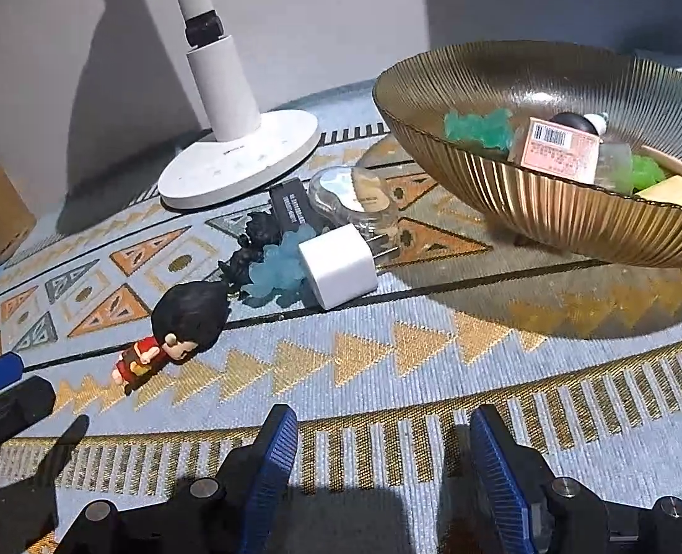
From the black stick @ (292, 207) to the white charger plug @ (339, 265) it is 3.3 in.
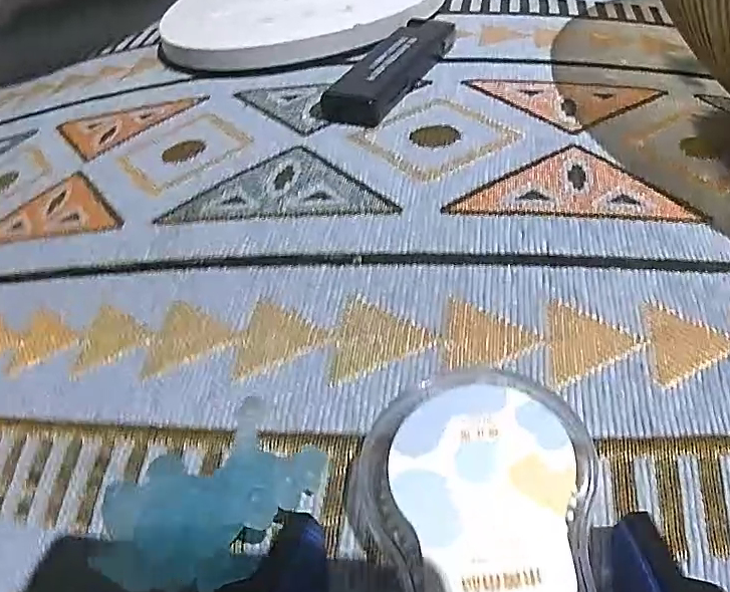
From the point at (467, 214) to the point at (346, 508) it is 3.9 in.
